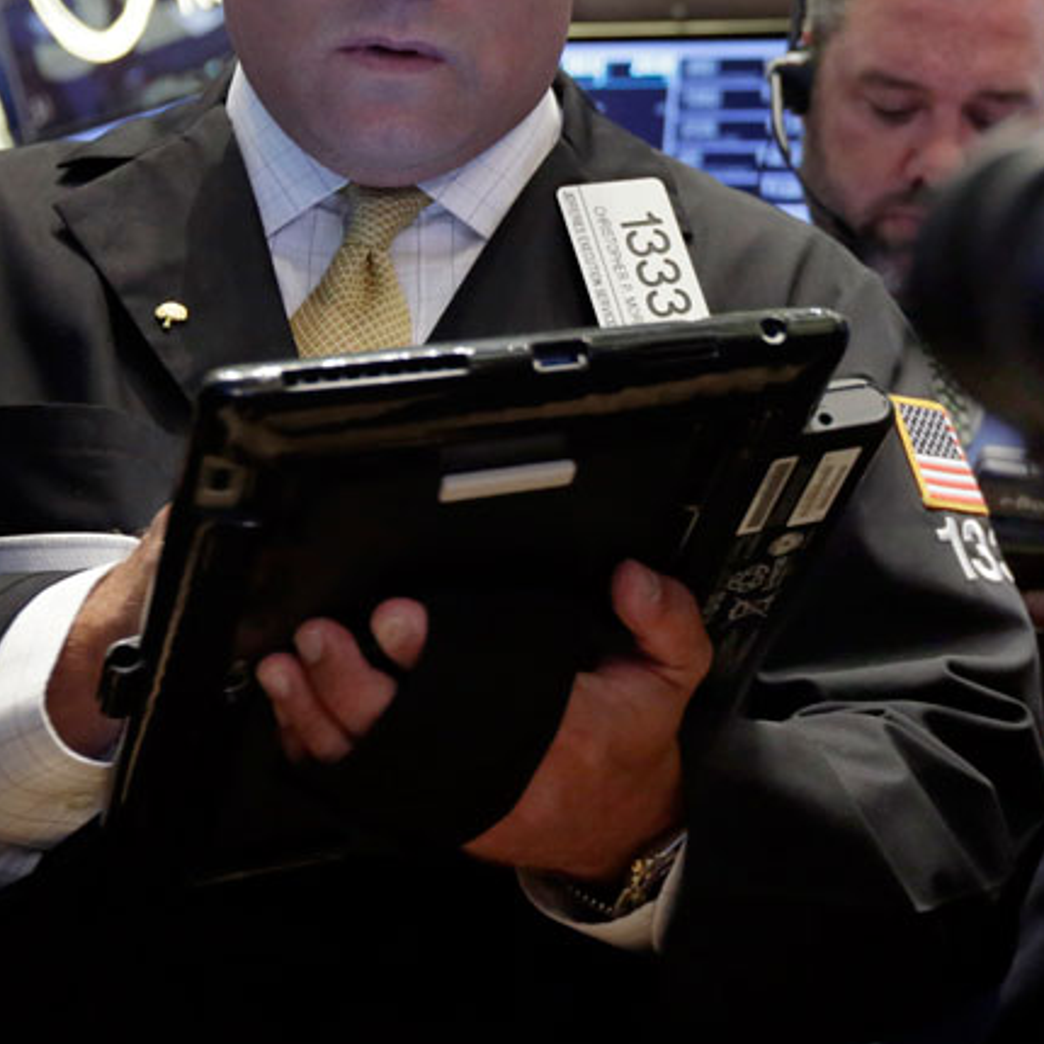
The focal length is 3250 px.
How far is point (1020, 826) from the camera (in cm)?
140.1
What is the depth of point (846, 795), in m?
1.324
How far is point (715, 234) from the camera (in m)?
1.529
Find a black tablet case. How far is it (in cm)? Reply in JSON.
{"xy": [464, 535], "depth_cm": 117.0}
